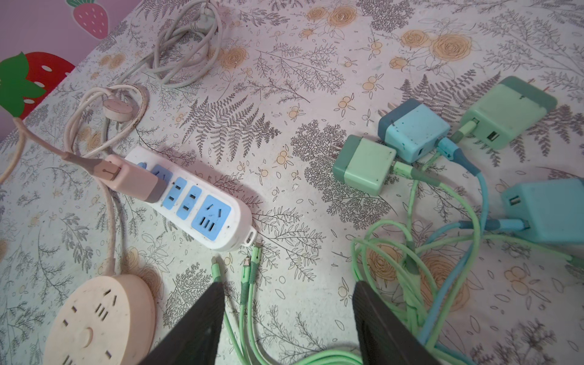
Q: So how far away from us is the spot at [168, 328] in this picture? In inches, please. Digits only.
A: 8.1
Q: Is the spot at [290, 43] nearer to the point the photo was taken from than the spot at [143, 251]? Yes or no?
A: No.
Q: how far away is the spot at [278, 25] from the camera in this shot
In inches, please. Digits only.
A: 12.8
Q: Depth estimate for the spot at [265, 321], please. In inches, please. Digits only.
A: 7.3
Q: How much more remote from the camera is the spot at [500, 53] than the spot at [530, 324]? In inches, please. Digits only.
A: 2.9
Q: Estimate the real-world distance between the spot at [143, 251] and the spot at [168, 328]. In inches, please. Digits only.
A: 3.5
